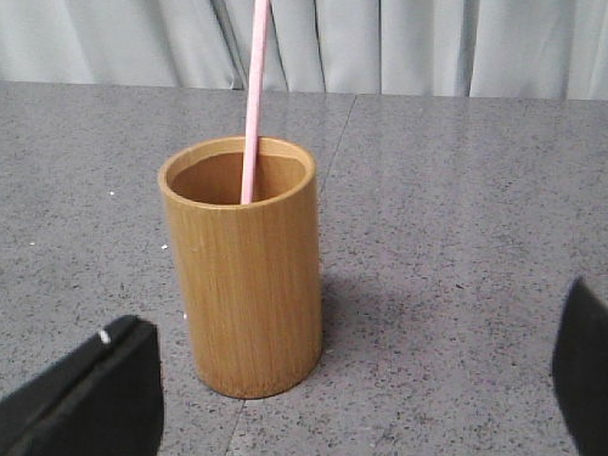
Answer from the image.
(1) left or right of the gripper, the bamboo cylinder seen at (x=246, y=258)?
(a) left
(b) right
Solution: (a)
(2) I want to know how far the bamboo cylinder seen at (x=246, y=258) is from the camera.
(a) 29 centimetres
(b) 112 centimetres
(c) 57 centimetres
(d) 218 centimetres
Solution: (a)
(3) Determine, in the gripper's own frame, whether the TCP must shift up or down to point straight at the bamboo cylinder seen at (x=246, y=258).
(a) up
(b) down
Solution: (b)
